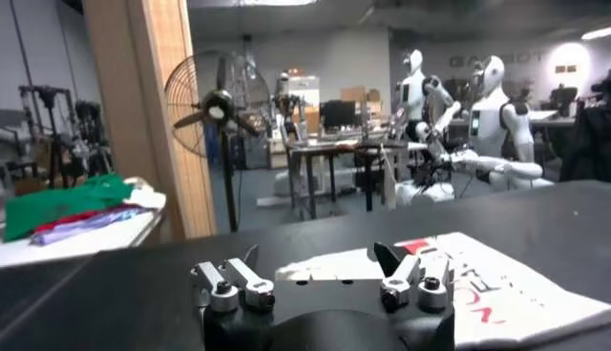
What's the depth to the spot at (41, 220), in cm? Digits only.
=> 77
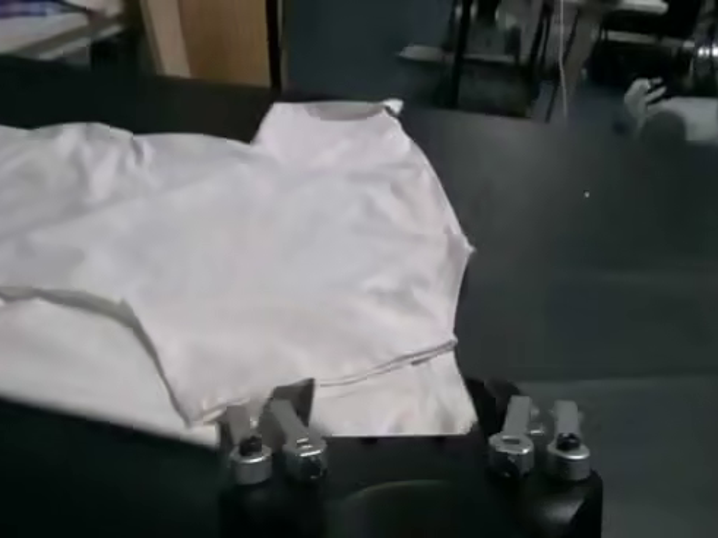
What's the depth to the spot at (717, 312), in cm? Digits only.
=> 38
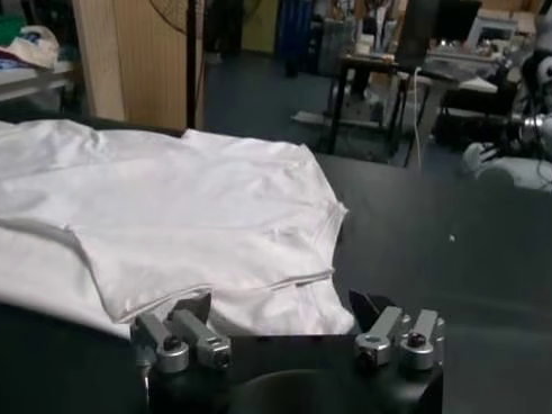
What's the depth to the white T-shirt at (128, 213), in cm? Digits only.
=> 37
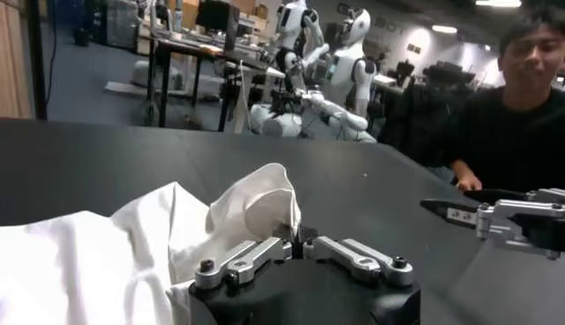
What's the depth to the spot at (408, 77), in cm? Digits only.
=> 396
